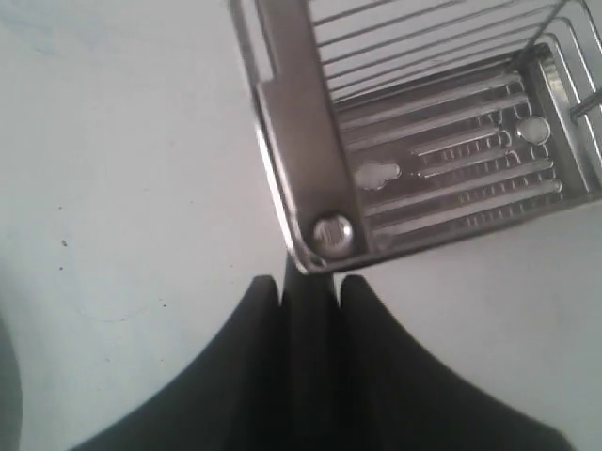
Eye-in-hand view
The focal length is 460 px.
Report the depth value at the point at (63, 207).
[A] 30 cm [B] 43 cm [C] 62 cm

A

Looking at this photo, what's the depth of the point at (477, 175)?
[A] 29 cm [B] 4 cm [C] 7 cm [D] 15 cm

A

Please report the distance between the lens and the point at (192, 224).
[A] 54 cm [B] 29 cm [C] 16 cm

B

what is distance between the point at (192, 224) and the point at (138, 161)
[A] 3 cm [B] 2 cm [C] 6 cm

C

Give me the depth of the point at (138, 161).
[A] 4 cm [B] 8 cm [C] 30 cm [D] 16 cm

C

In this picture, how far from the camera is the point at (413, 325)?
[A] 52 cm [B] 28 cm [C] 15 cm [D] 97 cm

B

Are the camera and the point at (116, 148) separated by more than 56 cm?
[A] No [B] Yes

A

